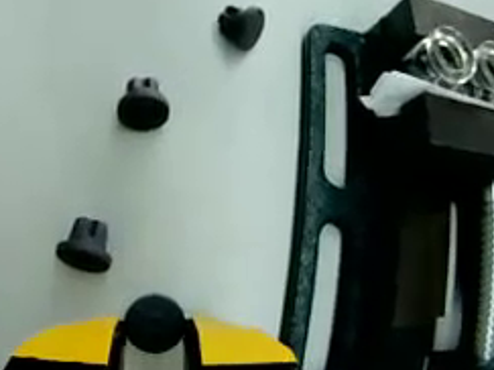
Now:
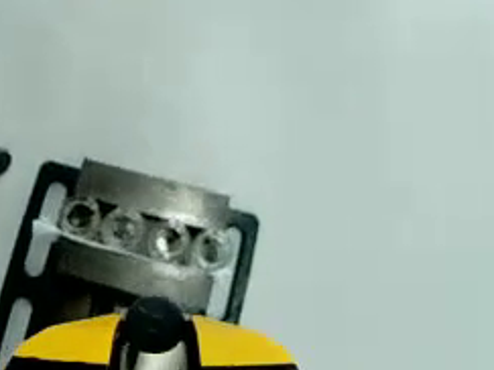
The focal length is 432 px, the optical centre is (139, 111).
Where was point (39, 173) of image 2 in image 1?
[304, 43]
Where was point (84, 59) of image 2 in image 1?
out of view
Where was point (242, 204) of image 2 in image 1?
out of view
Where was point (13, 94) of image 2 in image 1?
out of view
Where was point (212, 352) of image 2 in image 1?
on the gripper
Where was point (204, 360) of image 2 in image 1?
on the gripper
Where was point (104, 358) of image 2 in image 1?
on the gripper
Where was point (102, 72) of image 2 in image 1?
out of view
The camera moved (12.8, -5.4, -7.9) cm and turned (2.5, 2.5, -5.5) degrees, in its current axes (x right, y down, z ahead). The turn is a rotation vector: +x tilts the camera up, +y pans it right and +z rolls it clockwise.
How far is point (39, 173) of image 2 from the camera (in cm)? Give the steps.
Same point in image 1: (304, 43)
Lens distortion: too large to triangulate
Depth ≈ 25.6 cm
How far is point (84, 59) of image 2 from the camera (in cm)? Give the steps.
Same point in image 1: out of view, so can't triangulate
Depth ≈ 29.3 cm
